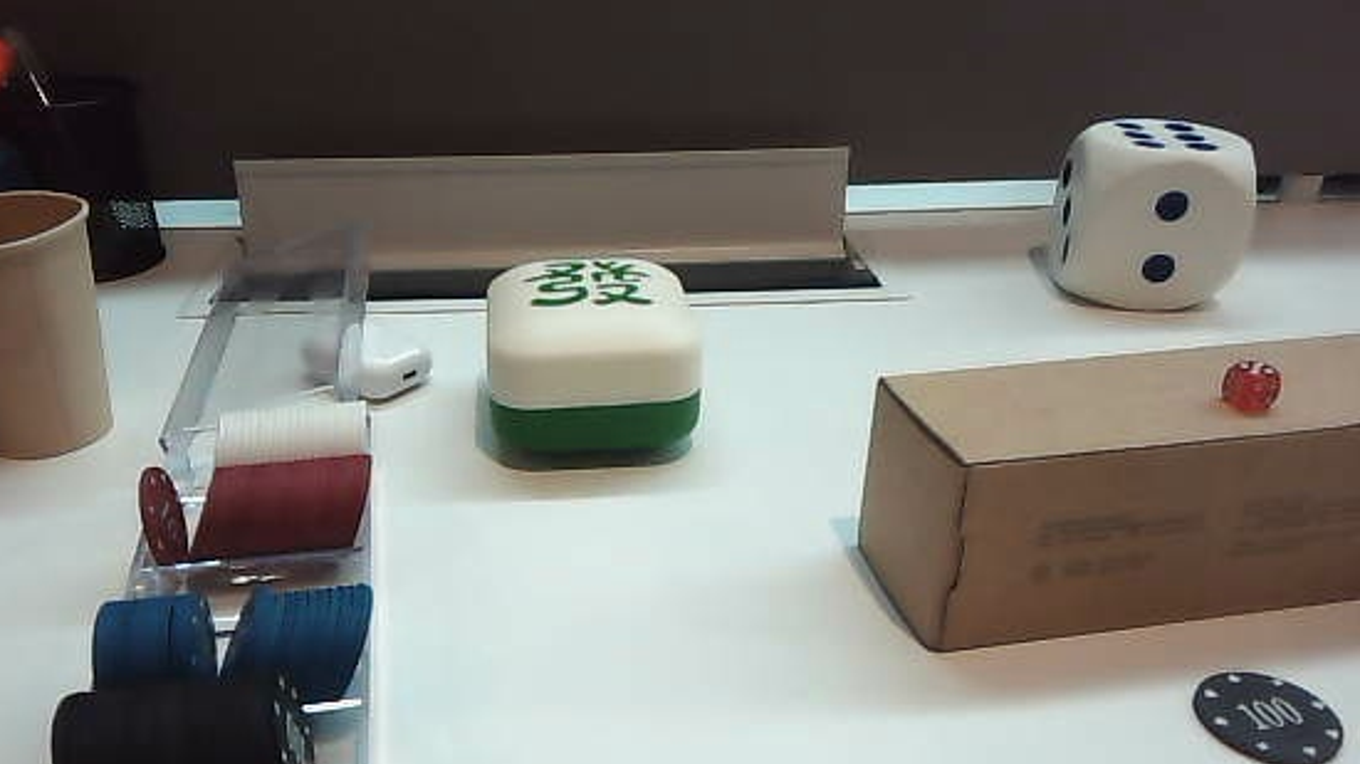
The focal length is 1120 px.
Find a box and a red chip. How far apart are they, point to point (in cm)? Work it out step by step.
Box: at (1079, 495), depth ≈ 33.4 cm
Red chip: at (157, 493), depth ≈ 37.7 cm
Difference in the image plane ≈ 29.0 cm
Depth difference = 37.7 − 33.4 = 4.3 cm
Distance = √(difference in the image plane² + depth difference²) = √(29.0² + 4.3²) = 29.3 cm
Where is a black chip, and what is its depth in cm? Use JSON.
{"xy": [1259, 715], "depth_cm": 32.7}
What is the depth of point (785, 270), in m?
0.66
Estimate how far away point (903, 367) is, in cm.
54.0
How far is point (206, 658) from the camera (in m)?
0.31
